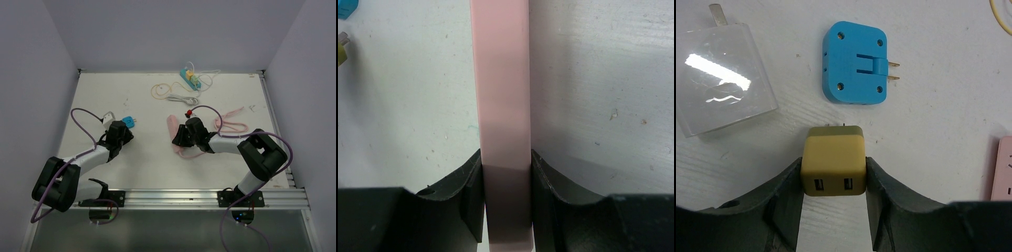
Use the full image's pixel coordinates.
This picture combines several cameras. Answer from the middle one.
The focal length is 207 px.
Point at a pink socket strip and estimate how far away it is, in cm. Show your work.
Pixel: (499, 79)
Edges: (478, 126), (529, 125)
Apparent size = sqrt((529 - 478)^2 + (126 - 125)^2) = 51 px
Physical size: about 2.6 cm
Distance from the camera = focal length * physical size / apparent size = 207 * 2.6 / 51 = 10.6 cm
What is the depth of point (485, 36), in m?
0.098
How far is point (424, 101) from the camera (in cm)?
20.0
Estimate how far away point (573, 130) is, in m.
0.131
